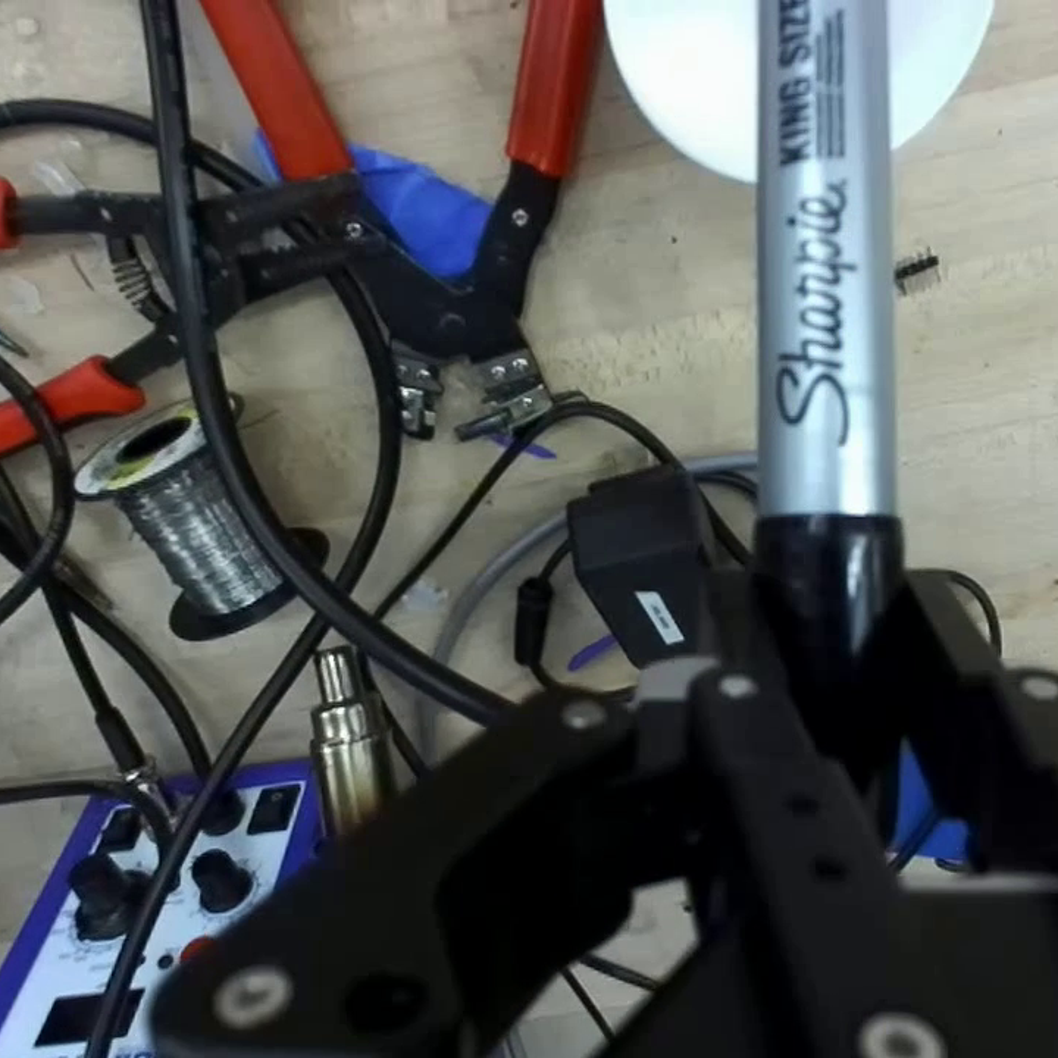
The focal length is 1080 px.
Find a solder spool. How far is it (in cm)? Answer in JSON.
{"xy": [147, 472], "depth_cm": 29.6}
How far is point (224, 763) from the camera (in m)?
0.328
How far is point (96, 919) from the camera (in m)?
0.366
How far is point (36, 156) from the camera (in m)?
0.294
